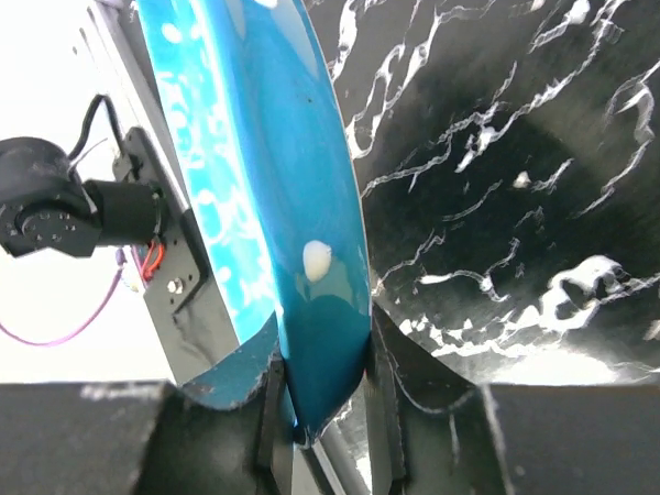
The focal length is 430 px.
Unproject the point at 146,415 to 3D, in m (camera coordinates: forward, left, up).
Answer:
(0.035, 0.015, -0.014)

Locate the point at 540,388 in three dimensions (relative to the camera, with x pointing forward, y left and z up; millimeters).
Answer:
(33, -17, -11)

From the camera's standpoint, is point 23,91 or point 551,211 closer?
point 551,211

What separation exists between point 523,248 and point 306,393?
165mm

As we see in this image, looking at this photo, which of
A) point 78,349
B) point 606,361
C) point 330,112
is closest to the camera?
point 330,112

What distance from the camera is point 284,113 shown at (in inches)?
3.25

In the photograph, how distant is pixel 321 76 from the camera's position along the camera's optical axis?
8.9 cm

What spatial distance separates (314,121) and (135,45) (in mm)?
480

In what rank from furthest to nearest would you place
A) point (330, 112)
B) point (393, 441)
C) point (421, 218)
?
point (421, 218)
point (330, 112)
point (393, 441)

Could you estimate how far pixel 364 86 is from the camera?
28.1 cm

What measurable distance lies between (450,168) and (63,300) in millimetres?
601

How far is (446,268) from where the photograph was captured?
24.7 centimetres

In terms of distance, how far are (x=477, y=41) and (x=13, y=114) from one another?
65.8 cm

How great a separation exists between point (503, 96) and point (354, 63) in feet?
0.345

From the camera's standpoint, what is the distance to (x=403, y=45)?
0.263 meters

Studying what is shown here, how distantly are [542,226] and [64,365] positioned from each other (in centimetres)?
66.6

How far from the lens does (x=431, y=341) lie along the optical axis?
0.832 ft

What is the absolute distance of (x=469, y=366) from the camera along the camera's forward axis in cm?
23.9

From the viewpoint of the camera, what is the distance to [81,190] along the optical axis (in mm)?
350

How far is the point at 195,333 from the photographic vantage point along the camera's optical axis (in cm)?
40.2

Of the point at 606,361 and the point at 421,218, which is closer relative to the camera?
the point at 606,361

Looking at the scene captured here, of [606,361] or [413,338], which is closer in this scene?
[606,361]

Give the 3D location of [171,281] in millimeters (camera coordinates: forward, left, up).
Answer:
(418, 154, -33)
